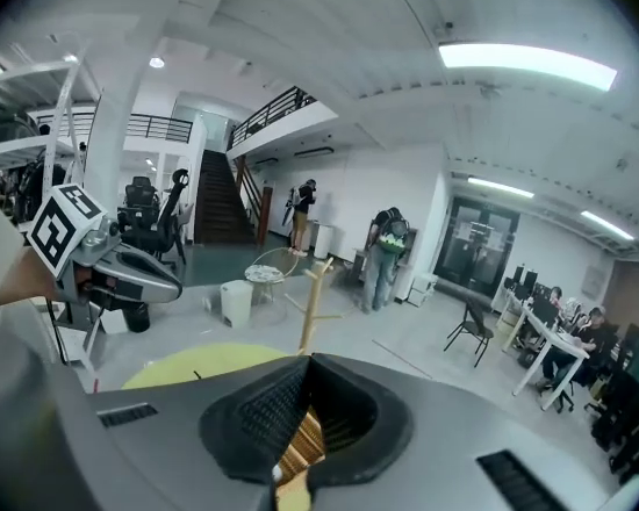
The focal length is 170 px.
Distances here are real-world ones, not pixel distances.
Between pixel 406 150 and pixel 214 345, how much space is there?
144.38 inches

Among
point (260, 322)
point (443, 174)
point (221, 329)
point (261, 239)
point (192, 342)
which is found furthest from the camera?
point (261, 239)

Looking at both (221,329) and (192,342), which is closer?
(192,342)

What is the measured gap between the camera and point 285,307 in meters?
2.10

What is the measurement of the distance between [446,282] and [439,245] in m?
1.05

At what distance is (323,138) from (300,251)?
2.51m

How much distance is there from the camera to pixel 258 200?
4481 mm

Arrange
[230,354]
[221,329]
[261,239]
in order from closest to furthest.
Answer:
1. [230,354]
2. [221,329]
3. [261,239]

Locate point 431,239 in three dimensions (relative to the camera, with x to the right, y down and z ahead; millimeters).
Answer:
(2141, -322, 3038)

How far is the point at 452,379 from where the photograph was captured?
1.26 m

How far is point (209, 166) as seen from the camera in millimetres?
4690

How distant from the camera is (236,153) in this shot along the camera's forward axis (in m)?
4.89

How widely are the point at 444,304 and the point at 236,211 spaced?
527.5 cm

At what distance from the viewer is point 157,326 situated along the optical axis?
1.18m

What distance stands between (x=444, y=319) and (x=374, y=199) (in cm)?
250.9

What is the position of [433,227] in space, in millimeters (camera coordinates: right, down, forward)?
(2124, -551, 2932)

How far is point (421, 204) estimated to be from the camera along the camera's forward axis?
2625mm

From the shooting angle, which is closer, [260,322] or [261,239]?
[260,322]

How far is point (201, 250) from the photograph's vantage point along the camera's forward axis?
2582mm

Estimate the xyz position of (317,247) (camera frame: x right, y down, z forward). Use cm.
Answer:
(-3.7, -16.0, 366.0)

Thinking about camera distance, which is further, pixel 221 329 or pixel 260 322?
pixel 260 322

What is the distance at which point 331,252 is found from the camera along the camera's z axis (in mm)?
3896

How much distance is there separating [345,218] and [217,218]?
2.82 meters
